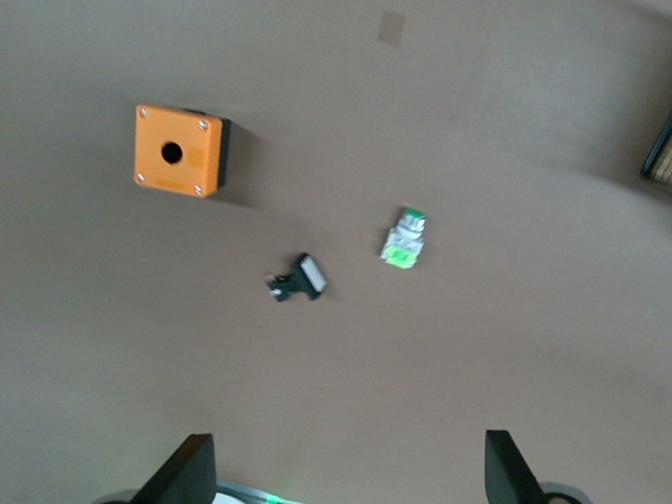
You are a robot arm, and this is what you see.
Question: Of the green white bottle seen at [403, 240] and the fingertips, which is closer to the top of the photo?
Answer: The green white bottle seen at [403, 240].

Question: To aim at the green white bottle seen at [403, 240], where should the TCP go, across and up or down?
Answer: Right 3.4 centimetres / up 6.4 centimetres.

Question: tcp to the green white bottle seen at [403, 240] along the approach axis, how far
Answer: 35.8 centimetres.

